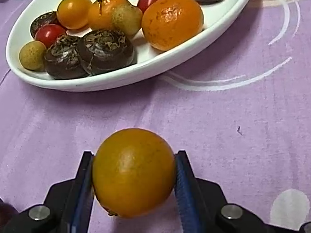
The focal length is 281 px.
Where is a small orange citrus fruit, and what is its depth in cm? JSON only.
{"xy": [134, 172], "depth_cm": 9.8}
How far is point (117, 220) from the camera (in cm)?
14.3
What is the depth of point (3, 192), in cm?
18.3
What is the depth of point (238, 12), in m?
0.172
